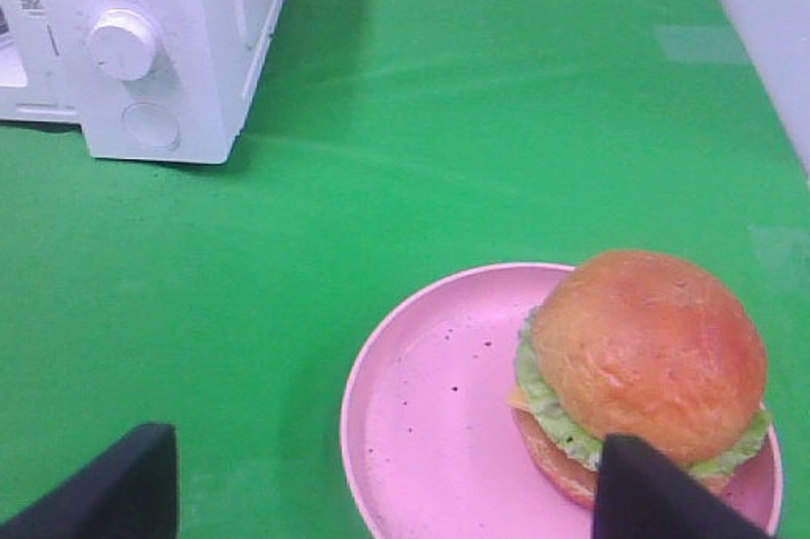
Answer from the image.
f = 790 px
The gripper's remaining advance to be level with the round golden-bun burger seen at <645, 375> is 18.4 cm.
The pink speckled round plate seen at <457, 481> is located 28.5 cm from the end effector's fingertips.
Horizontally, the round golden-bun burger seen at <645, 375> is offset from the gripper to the right.
